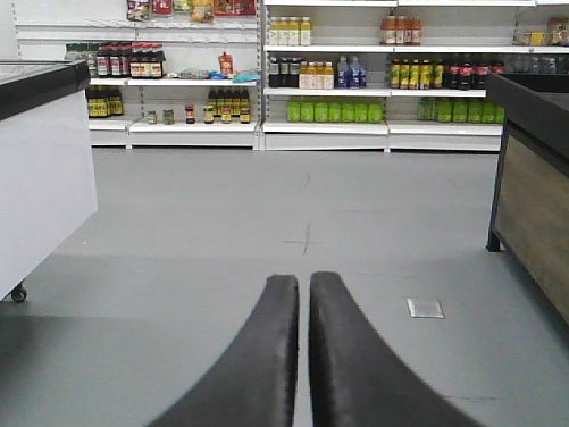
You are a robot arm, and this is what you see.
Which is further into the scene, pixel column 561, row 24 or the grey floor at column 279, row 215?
pixel column 561, row 24

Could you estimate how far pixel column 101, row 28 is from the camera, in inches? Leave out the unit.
159.8

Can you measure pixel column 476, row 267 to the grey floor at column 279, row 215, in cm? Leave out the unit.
97.1

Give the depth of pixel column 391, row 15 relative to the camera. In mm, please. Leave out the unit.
3906

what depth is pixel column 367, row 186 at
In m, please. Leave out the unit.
3.190

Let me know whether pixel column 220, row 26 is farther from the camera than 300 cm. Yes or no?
yes

